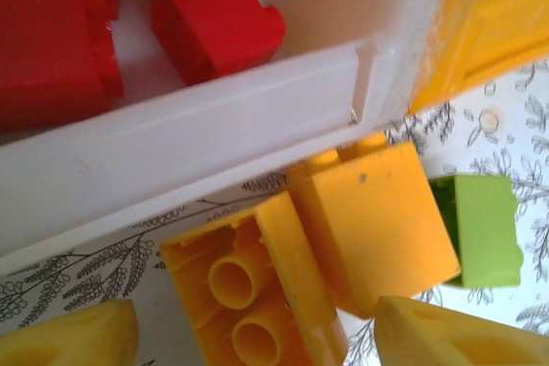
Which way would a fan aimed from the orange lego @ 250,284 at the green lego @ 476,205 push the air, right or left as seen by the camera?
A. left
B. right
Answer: B.
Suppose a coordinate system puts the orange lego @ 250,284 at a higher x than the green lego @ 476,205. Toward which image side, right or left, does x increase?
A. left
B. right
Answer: A.
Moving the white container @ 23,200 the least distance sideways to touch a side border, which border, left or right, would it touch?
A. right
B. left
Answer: B.
